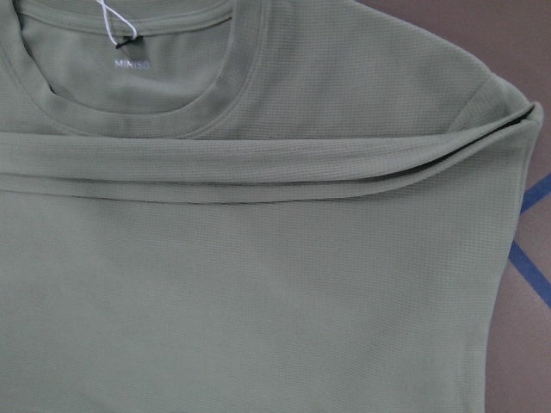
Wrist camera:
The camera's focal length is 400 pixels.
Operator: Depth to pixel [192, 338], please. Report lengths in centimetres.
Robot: 30.9cm
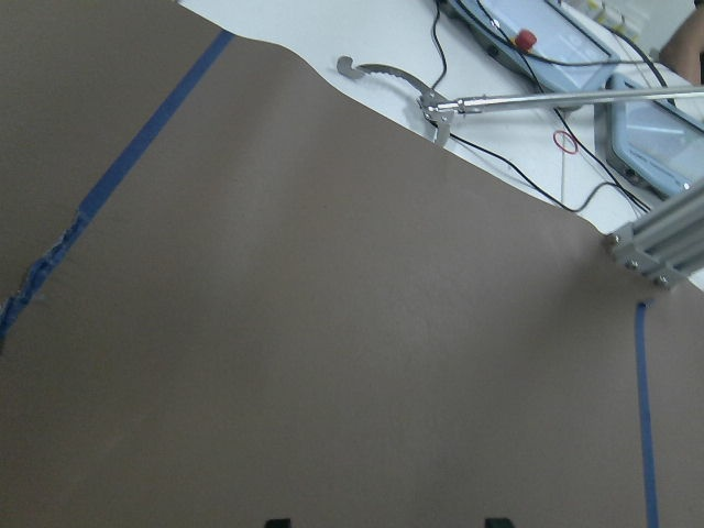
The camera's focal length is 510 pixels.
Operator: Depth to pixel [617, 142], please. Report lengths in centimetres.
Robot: 71.5cm
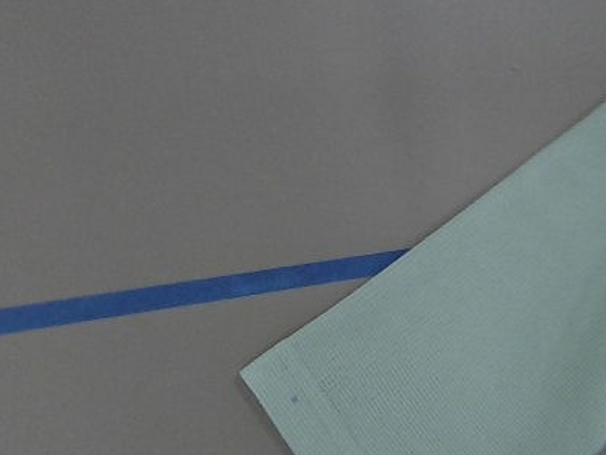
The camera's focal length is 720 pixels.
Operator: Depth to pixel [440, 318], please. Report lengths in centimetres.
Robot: 31.1cm
